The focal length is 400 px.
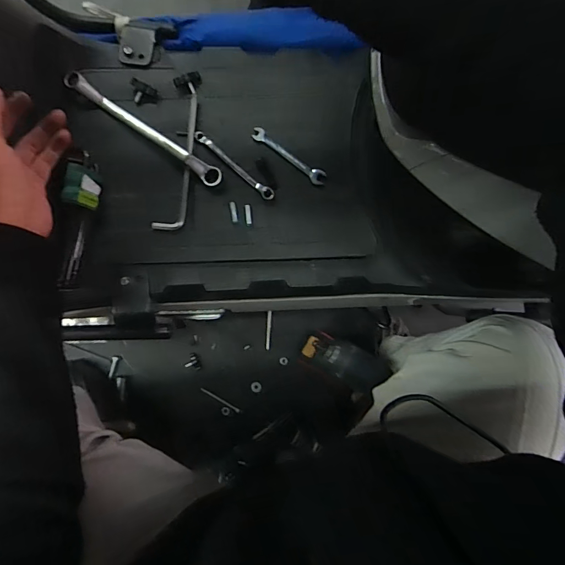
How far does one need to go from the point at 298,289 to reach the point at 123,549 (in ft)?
1.156

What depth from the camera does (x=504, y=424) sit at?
43.3cm

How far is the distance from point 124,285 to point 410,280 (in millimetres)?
393

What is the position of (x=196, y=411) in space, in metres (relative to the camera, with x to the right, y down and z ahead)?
(-0.185, 0.275, 0.870)

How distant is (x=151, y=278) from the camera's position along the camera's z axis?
1.763ft

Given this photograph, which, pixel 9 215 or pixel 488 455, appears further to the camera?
pixel 488 455

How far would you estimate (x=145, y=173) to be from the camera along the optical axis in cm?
54.2

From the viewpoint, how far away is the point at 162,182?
542 mm

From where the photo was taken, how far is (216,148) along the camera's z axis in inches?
21.70

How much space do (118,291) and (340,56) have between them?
1.450ft

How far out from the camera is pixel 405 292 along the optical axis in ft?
1.939

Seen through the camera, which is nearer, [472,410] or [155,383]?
[472,410]

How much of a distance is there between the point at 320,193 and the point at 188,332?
47.3cm

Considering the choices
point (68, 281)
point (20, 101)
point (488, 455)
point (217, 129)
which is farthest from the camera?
point (217, 129)

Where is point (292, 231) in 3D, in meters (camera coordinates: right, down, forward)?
(0.013, -0.071, 0.552)

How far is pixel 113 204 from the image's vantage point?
0.529 m

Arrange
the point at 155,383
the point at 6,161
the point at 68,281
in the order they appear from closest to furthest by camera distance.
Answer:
1. the point at 6,161
2. the point at 68,281
3. the point at 155,383

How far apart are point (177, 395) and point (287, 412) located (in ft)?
0.783

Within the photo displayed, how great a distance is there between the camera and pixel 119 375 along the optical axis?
837 millimetres

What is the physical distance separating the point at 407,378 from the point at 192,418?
1.687ft

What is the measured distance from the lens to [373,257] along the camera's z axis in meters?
0.558

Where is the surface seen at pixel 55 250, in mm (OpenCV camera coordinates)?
(-290, -40, 493)
